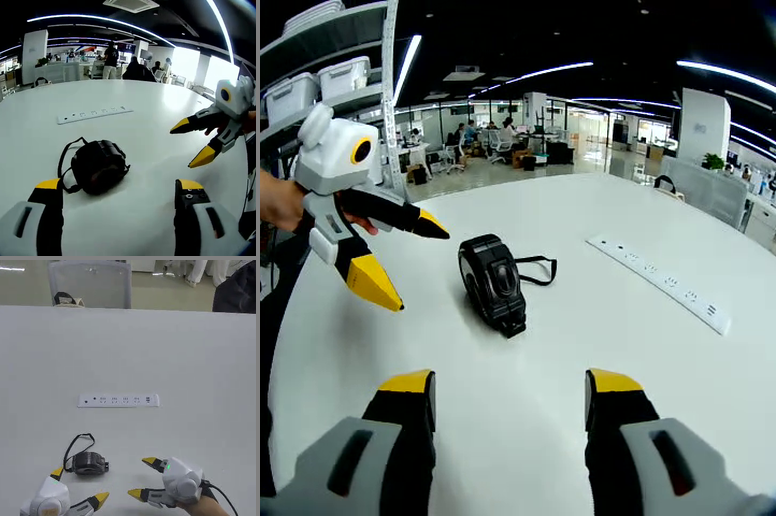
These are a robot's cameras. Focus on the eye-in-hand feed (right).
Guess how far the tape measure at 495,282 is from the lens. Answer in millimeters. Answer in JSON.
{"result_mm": 219}

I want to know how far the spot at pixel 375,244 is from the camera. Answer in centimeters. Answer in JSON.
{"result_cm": 42.1}

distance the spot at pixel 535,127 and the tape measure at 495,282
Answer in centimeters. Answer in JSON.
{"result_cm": 544.7}

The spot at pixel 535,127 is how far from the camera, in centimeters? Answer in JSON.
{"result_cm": 468.6}

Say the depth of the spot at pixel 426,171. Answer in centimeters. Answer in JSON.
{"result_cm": 394.1}

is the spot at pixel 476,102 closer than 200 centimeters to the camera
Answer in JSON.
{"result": false}

